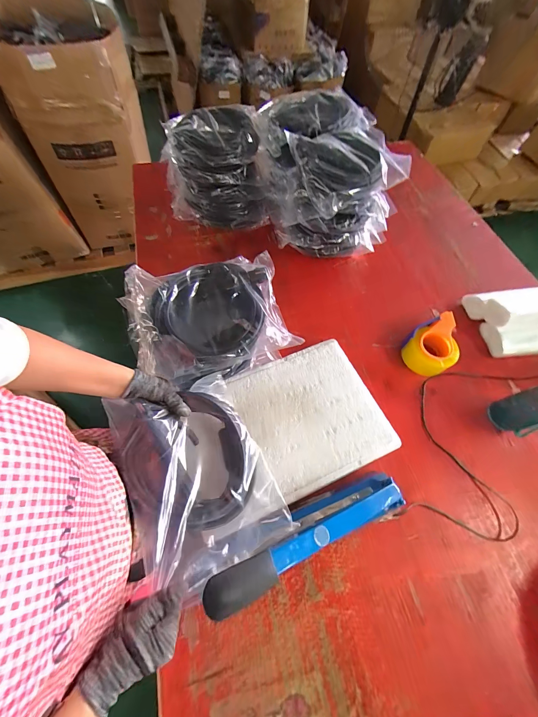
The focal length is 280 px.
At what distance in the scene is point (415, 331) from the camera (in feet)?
2.216

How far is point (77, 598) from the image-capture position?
10.20 inches

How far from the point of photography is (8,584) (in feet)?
0.652

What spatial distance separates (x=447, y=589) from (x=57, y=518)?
2.144ft

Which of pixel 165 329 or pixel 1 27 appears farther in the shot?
pixel 1 27

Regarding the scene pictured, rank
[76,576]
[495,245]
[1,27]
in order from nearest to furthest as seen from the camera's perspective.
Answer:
1. [76,576]
2. [495,245]
3. [1,27]

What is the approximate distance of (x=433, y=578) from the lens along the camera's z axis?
0.525 meters

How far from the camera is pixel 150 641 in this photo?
31.5cm

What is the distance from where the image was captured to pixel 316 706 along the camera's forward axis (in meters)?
0.441

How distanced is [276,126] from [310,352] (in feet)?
1.946

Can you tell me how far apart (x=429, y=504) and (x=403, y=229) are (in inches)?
37.91

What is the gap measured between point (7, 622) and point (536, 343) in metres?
1.014

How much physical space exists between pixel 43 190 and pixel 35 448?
1.687 meters

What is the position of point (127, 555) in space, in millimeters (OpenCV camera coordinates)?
(-182, 253, 357)

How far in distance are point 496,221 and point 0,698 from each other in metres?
2.737

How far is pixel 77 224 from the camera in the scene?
4.936ft

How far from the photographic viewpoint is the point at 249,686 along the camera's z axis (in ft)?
1.460

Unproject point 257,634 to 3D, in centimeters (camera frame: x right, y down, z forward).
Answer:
(-1.9, 47.4, 47.7)

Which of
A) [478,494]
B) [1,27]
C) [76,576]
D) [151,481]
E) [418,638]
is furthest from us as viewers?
[1,27]

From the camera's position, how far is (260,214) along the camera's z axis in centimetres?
86.4

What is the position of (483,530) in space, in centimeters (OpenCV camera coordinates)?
(42.6, 34.2, 55.2)

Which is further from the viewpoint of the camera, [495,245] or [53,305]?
[53,305]

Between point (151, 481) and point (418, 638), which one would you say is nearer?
point (151, 481)
